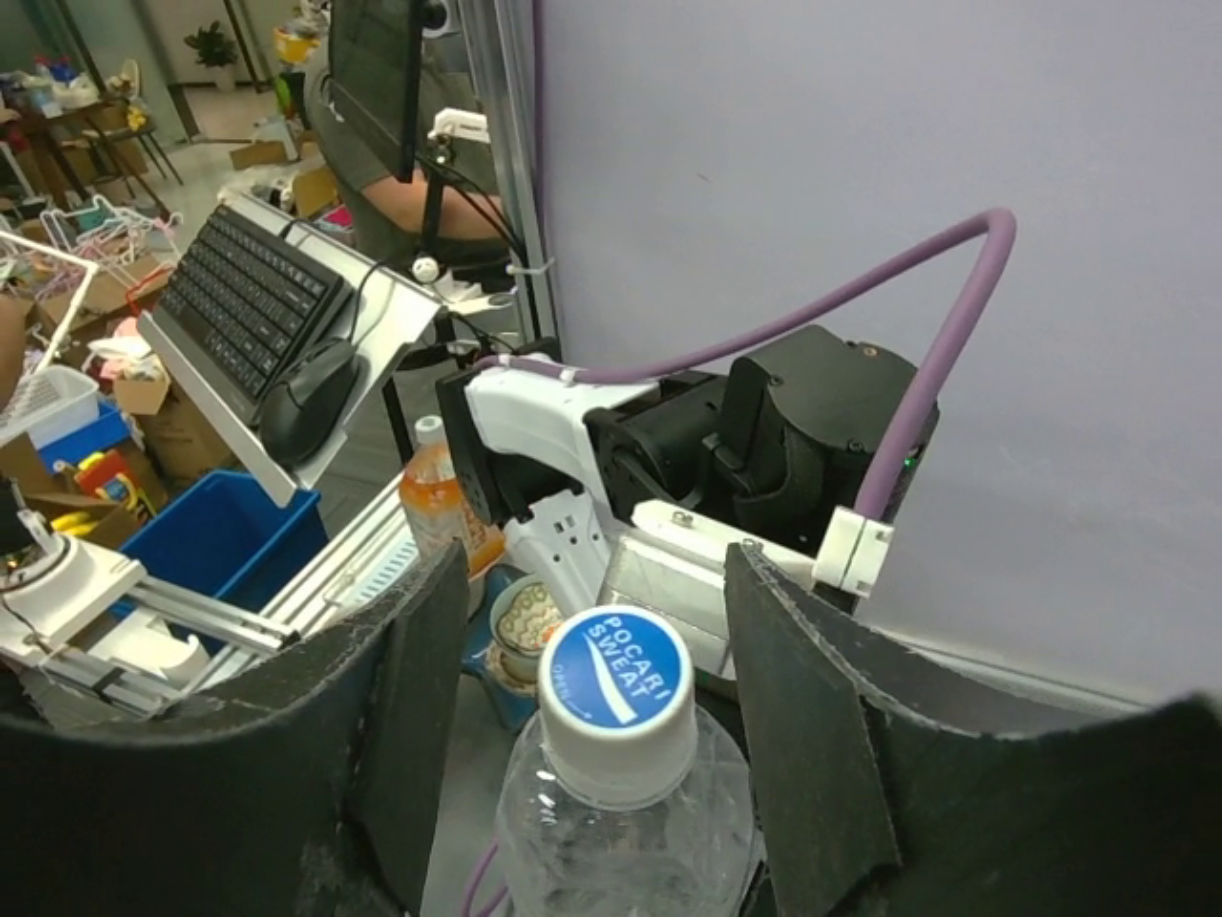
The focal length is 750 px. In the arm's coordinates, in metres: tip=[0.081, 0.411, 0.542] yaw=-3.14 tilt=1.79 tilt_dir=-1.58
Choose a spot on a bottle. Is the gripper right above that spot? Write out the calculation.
Bottle: at (625, 816)
Where the gripper would land: (600, 591)
Error right in the picture ≈ 0.002 m
Error up in the picture ≈ -0.029 m
Picture right, in the arm's axes = (cos(yaw), sin(yaw)) = (cos(-3.14), sin(-3.14)) = (-1.000, -0.002)
Picture up, in the arm's axes = (-sin(yaw), cos(yaw)) = (0.002, -1.000)
Move = error right × picture right + error up × picture up = 0.002 × (-1.000, -0.002) + (-0.029) × (0.002, -1.000) = (-0.002, 0.029) m
Goal = tip + move = (0.081, 0.411) + (-0.002, 0.029) = (0.079, 0.440) m
Length of the move = √((-0.002)² + 0.029²) = 0.029 m
Lined up (within 0.02 m)? 0.029 ≥ 0.02, so no
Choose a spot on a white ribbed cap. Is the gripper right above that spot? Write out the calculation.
White ribbed cap: at (617, 682)
Where the gripper would land: (600, 591)
Error right in the picture ≈ 0.003 m
Error up in the picture ≈ -0.021 m
Picture right, in the arm's axes = (cos(yaw), sin(yaw)) = (cos(-3.14), sin(-3.14)) = (-1.000, -0.002)
Picture up, in the arm's axes = (-sin(yaw), cos(yaw)) = (0.002, -1.000)
Move = error right × picture right + error up × picture up = 0.003 × (-1.000, -0.002) + (-0.021) × (0.002, -1.000) = (-0.003, 0.021) m
Goal = tip + move = (0.081, 0.411) + (-0.003, 0.021) = (0.078, 0.432) m
Length of the move = √((-0.003)² + 0.021²) = 0.021 m
Lined up (within 0.02 m)? 0.021 ≥ 0.02, so no
